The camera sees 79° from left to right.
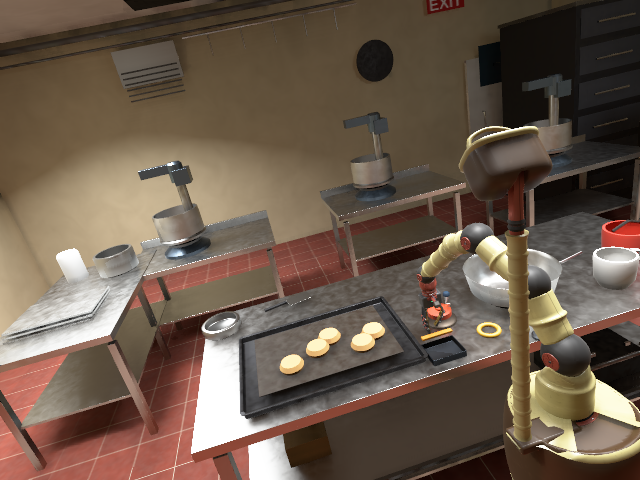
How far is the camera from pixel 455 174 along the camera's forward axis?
6.254 m

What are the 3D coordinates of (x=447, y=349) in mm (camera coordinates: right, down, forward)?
(551, 473, 1689)

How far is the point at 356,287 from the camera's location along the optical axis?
2.362m

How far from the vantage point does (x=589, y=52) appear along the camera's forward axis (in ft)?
13.624

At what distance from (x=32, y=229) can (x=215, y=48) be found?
3.437m

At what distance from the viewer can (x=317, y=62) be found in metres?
5.309

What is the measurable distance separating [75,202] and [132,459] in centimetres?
382.5

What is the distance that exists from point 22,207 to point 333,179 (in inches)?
165.90

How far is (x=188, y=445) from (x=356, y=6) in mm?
5342

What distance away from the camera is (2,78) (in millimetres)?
4662

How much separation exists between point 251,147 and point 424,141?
261.3 centimetres

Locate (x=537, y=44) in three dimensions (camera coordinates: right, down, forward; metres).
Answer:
(2.557, -2.299, 4.595)

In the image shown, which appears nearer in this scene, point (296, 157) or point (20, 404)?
point (20, 404)

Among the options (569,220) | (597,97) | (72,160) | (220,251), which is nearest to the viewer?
(569,220)

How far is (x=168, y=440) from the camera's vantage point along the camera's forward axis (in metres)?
2.788

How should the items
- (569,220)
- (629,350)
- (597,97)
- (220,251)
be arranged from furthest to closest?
(597,97) → (220,251) → (569,220) → (629,350)

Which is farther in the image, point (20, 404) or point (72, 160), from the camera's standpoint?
point (72, 160)

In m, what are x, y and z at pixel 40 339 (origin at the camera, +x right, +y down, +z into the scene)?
(-1.886, 0.671, 2.636)

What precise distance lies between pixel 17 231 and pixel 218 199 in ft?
8.619

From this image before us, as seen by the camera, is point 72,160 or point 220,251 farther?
point 72,160

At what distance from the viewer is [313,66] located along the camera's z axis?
5.315 m

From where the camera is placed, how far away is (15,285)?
4.855m

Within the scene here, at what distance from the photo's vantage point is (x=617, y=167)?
185.22 inches
